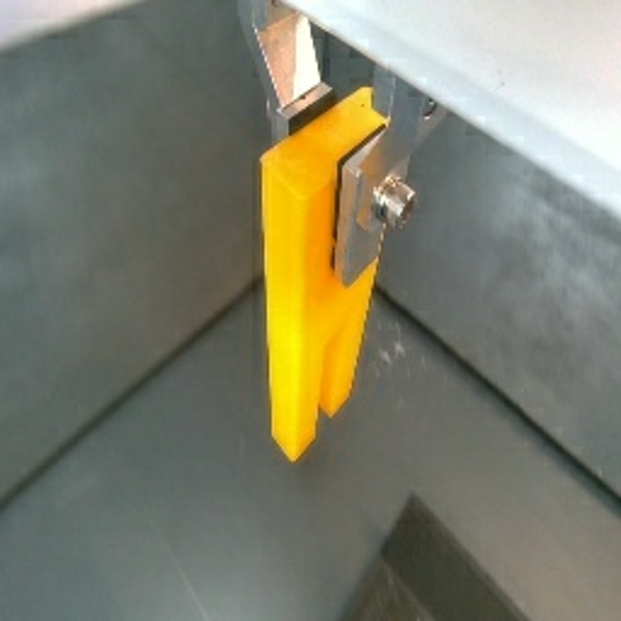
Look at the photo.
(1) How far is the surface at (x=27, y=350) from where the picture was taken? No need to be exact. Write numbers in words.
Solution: Twenty-eight centimetres
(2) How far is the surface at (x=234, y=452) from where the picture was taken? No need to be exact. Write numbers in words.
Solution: Thirty centimetres
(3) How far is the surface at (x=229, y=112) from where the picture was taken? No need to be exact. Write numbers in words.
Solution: Thirty-six centimetres
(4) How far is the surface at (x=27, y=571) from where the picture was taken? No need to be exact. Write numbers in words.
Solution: Twenty-six centimetres
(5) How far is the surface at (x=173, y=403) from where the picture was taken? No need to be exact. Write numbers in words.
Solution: Thirty-two centimetres
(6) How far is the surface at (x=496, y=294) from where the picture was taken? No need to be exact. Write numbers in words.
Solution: Thirty-three centimetres
